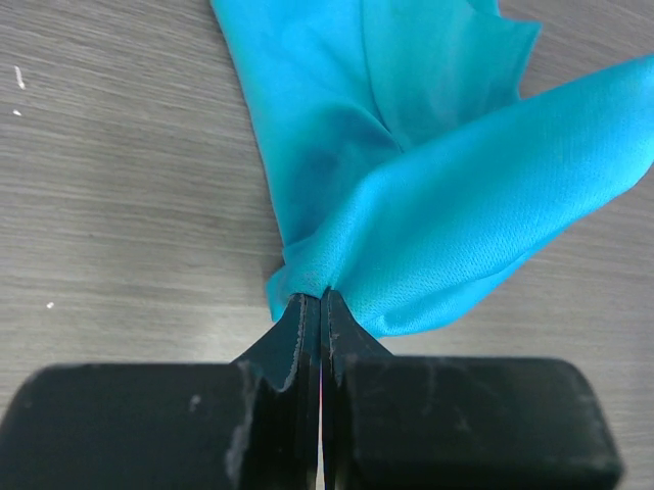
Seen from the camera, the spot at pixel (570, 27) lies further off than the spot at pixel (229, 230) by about 7 centimeters.
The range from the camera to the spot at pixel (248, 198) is 24 centimeters.
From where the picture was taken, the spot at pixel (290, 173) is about 24 centimeters away.
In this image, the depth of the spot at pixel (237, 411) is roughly 3 centimeters.
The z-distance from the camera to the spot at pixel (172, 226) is 23 centimeters.
